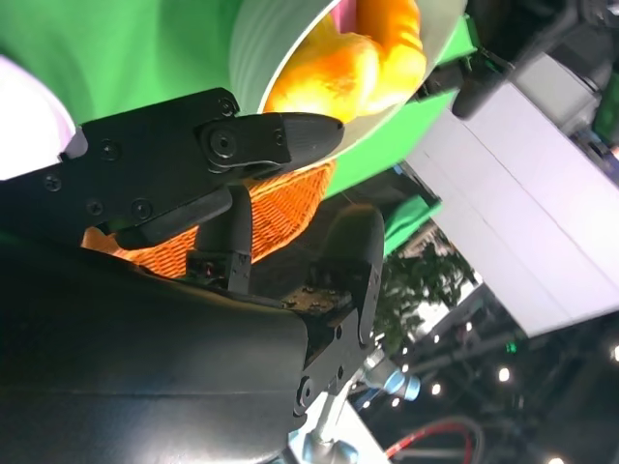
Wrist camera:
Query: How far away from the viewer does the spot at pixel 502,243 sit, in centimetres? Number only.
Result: 239.0
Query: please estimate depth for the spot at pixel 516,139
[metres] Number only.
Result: 2.184
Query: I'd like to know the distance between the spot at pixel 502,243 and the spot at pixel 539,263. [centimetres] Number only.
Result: 23.9
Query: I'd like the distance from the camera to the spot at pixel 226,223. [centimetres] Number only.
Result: 13.3
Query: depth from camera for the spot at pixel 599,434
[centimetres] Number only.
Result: 307.2
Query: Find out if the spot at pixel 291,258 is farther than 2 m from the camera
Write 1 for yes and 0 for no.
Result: 0
